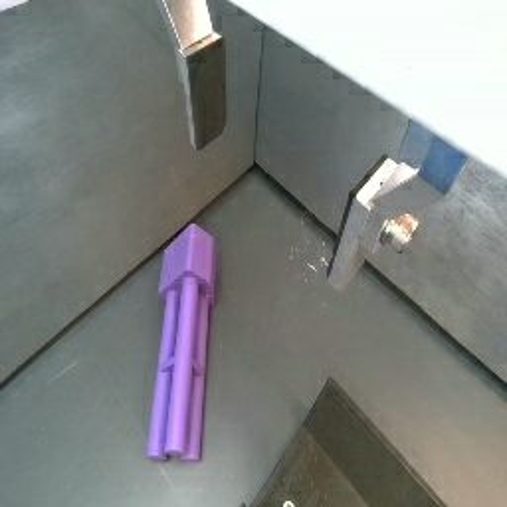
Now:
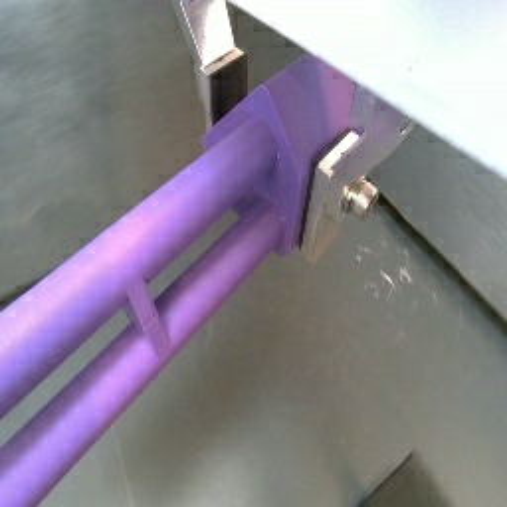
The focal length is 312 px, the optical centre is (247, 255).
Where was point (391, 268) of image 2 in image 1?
[314, 259]
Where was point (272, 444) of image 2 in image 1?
[247, 401]
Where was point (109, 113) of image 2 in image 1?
[90, 192]
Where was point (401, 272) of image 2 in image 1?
[321, 260]
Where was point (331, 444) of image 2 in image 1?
[285, 389]
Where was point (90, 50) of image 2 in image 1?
[68, 148]
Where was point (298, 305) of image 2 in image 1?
[252, 302]
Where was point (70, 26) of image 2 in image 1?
[50, 134]
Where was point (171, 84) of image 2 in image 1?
[134, 157]
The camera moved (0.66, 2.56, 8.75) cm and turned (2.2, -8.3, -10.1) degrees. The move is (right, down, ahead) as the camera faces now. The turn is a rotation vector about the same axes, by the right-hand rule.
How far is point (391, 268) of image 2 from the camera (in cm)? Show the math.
In image 1: (314, 259)
Lens distortion: small
With the camera's turn undone = (314, 259) rotated by (-2.2, 8.3, 10.1) degrees = (360, 288)
Parallax in x = 360 − 391 = -31 px
Pixels from centre = 360 − 247 = 113 px
Depth = (focal length × move right − pixels from centre × move ahead) / parallax = (312 × 0.66 − 113 × 8.75) / (-31) = (205.92 − 988.75) / (-31) = -782.83 / (-31) = 25.3 cm
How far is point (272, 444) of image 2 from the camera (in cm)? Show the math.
In image 1: (247, 401)
Lens distortion: small, but non-square pixels can throw off triangulation
Estimated depth ≈ 18.5 cm
